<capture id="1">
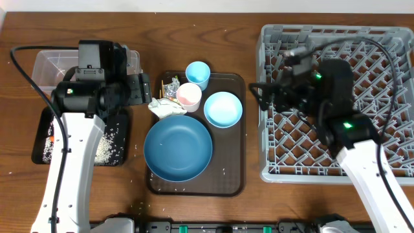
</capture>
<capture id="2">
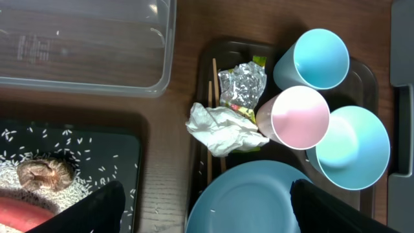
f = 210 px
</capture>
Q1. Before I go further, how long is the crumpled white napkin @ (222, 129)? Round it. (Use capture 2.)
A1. 4 inches or so.

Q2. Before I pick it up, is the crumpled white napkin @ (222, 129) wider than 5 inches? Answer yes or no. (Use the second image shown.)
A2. No.

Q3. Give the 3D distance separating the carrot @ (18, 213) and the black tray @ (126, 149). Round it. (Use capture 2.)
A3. About 6 inches apart.

